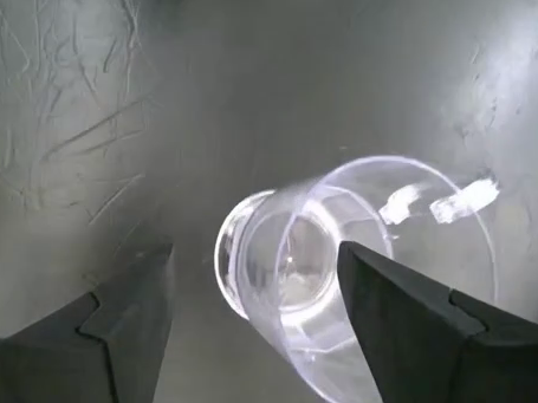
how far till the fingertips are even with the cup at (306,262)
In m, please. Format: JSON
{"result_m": 0.053}
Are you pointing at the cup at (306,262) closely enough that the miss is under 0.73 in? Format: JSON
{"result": false}
